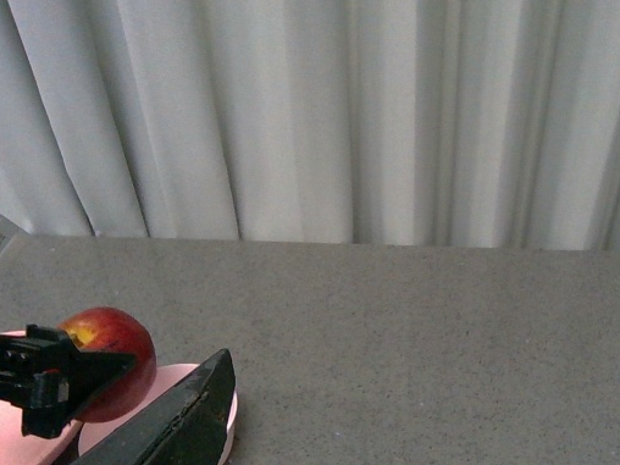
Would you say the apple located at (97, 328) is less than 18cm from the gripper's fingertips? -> Nope
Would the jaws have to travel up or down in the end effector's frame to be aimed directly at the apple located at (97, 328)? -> Down
